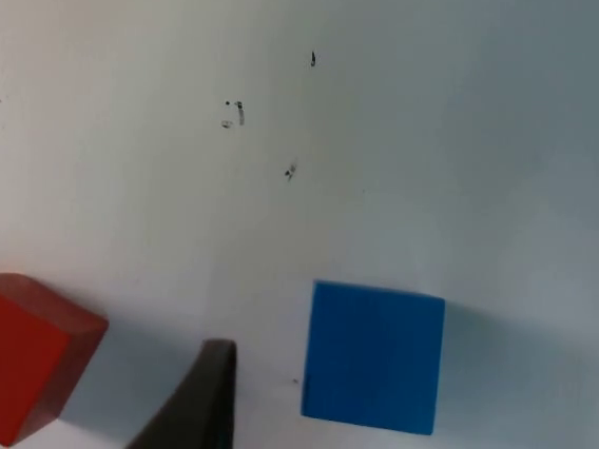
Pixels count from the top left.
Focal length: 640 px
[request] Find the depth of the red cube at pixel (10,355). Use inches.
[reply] 9.6 inches
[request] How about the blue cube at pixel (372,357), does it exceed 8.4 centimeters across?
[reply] no
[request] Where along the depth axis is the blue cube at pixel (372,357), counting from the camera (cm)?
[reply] 23.6 centimeters
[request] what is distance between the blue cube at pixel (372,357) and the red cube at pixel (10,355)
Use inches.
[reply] 5.3 inches
